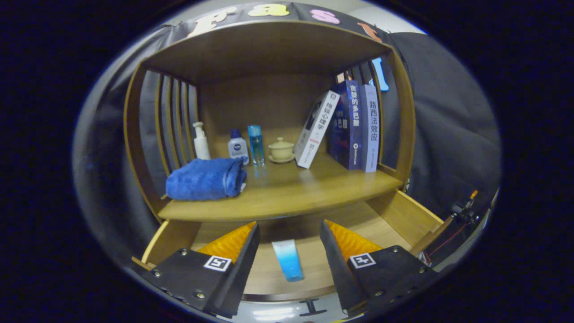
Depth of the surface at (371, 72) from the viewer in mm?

257 millimetres

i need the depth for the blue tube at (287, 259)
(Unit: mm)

209 millimetres

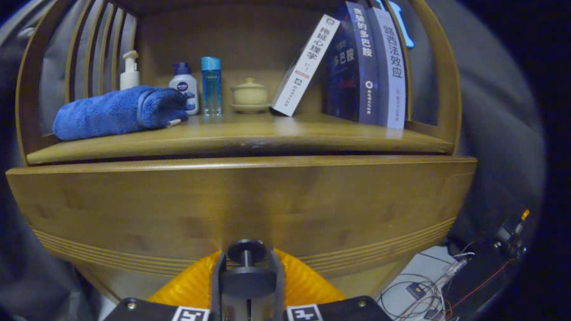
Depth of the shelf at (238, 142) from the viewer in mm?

145 millimetres

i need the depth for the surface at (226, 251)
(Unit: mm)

131 millimetres

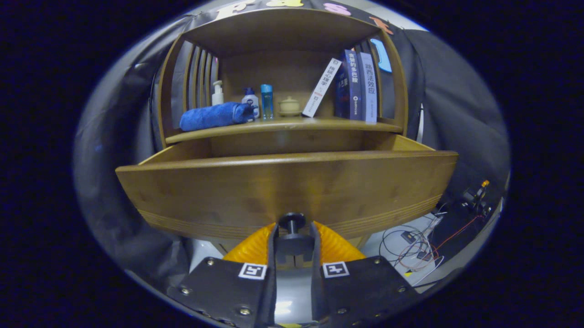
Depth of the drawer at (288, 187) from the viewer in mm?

125 millimetres

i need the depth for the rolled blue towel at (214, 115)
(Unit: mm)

270 millimetres

